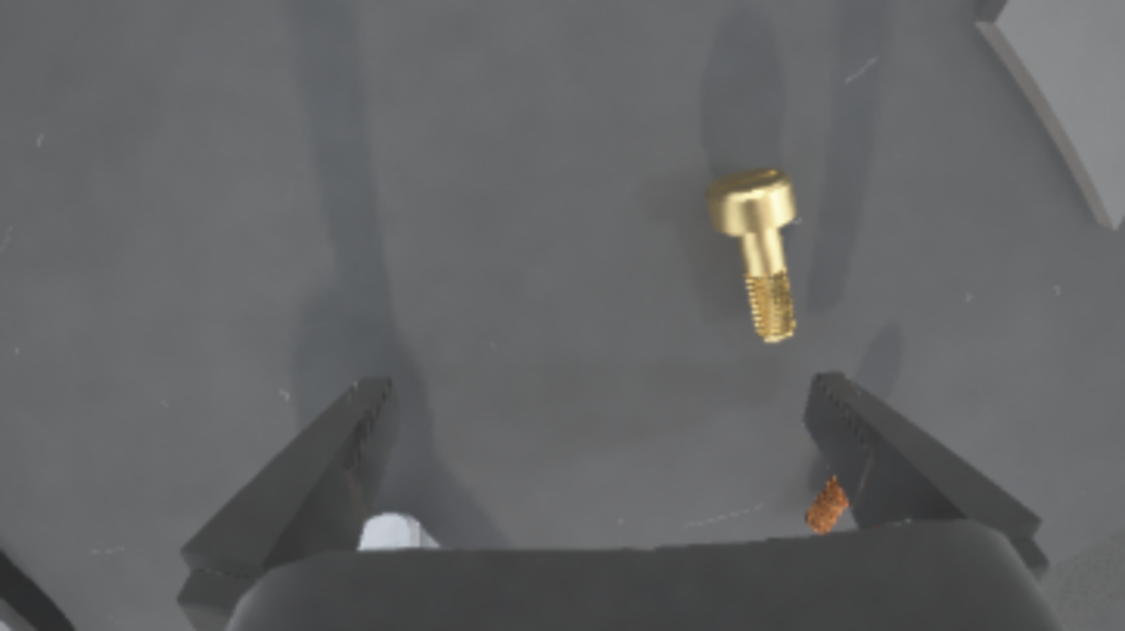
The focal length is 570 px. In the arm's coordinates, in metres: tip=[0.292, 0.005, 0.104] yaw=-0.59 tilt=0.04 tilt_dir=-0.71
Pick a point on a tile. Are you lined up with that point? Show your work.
Tile: at (1086, 38)
Going straight down, the gripper lands at: (604, 380)
Offset right in the picture: about 0.107 m
Offset up in the picture: about 0.084 m
Picture right, in the arm's axes = (cos(yaw), sin(yaw)) = (cos(-0.59), sin(-0.59)) = (0.831, -0.556)
Picture up, in the arm's axes = (-sin(yaw), cos(yaw)) = (0.556, 0.831)
Move = offset right * picture right + offset up * picture up = 0.107 * (0.831, -0.556) + 0.084 * (0.556, 0.831) = (0.136, 0.010) m
Goal = tip + move = (0.292, 0.005) + (0.136, 0.010) = (0.428, 0.015) m
Length of the move = sqrt(0.136^2 + 0.010^2) = 0.136 m
Lined up (within 0.02 m)? 0.136 >= 0.02, so no
